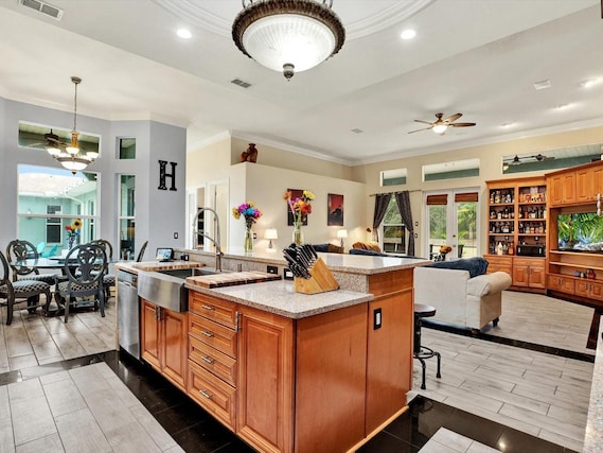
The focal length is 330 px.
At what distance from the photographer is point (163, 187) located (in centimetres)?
673

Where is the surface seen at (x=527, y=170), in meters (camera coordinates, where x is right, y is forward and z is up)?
(5.09, 7.50, 1.27)

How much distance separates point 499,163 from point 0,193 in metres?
9.96

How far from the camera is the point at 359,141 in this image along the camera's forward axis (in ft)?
27.9

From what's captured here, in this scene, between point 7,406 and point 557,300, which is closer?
point 7,406

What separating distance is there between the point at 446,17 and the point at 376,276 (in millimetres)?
2191

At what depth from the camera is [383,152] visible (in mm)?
9614

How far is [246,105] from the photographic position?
603 centimetres

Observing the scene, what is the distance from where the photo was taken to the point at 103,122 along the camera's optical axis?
21.2 feet

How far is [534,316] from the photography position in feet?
16.6

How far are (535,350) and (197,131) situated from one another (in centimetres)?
722

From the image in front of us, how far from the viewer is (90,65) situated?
4.51 m

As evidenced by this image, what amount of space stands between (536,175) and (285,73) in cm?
726

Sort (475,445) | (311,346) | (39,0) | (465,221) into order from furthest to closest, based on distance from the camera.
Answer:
(465,221)
(39,0)
(475,445)
(311,346)

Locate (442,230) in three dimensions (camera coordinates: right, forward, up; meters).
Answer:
(3.71, 8.74, -0.11)

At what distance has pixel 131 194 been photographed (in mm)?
6663

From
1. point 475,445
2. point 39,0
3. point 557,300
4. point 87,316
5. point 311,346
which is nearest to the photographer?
point 311,346

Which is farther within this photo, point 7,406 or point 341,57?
point 341,57

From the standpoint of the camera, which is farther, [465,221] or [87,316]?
[465,221]

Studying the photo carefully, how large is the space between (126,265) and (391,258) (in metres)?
2.64

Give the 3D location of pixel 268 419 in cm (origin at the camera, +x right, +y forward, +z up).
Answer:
(-17, 175, -102)

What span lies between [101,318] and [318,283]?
159 inches

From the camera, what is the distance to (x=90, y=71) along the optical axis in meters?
4.69
